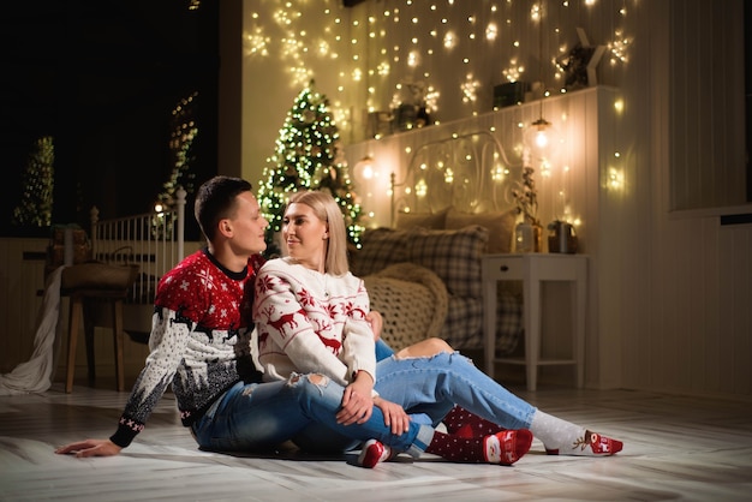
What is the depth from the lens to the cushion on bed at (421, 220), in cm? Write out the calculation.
Edges: (395, 222), (446, 218)
Actual span parallel to the image plane: about 32.9 cm
Apparent span = sqrt((446 - 395)^2 + (222 - 218)^2) = 51 px
Focal length: about 1000 px
Distance = focal length * actual span / apparent span = 1000 * 32.9 / 51 = 645.1 cm
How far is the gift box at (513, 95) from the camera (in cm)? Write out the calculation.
Edges: (492, 97), (530, 89)
Actual span parallel to the image plane: about 23.4 cm
Apparent span = sqrt((530 - 492)^2 + (97 - 89)^2) = 39 px
Distance = focal length * actual span / apparent span = 1000 * 23.4 / 39 = 600.0 cm
